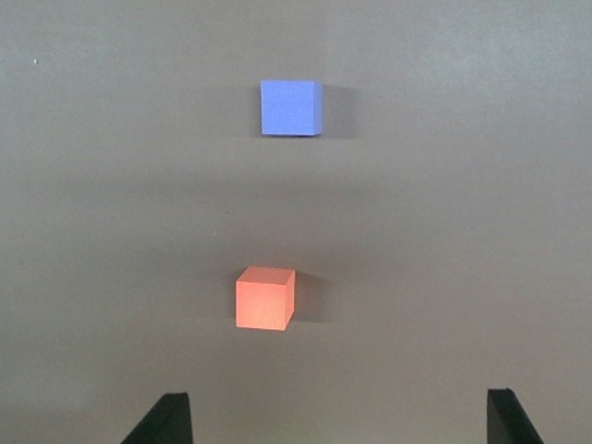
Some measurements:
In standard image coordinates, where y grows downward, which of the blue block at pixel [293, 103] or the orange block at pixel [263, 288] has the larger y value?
the orange block
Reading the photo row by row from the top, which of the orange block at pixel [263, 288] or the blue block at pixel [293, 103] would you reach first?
the blue block
